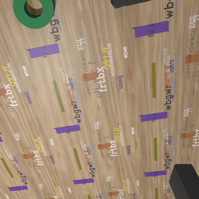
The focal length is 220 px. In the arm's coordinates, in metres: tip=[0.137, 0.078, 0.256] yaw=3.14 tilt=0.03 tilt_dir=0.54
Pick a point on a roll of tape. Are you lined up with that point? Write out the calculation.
Roll of tape: at (32, 18)
Where the gripper would land: (81, 16)
Offset right in the picture: about -0.087 m
Offset up in the picture: about 0.002 m
Picture right, in the arm's axes = (cos(yaw), sin(yaw)) = (cos(3.14), sin(3.14)) = (-1.000, 0.002)
Picture up, in the arm's axes = (-sin(yaw), cos(yaw)) = (-0.002, -1.000)
Move = offset right * picture right + offset up * picture up = -0.087 * (-1.000, 0.002) + 0.002 * (-0.002, -1.000) = (0.087, -0.002) m
Target = tip + move = (0.137, 0.078) + (0.087, -0.002) = (0.224, 0.076) m
Distance to move = sqrt(0.087^2 + (-0.002)^2) = 0.087 m
Lined up (within 0.02 m)? 0.087 >= 0.02, so no
